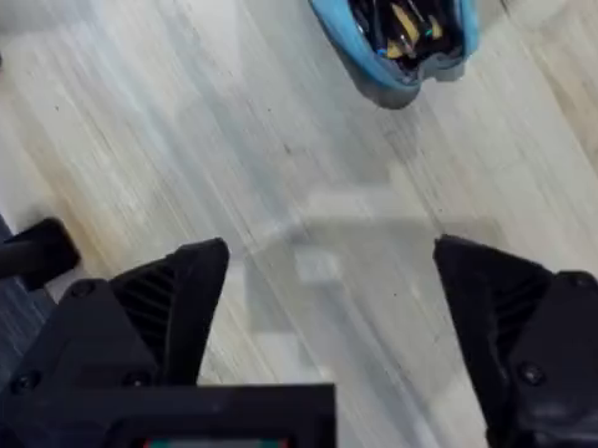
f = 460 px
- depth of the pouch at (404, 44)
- Around 32.5 centimetres.
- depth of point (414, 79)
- Around 31.9 centimetres.
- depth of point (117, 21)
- Around 38.0 centimetres.
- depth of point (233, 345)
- Around 39.4 centimetres.
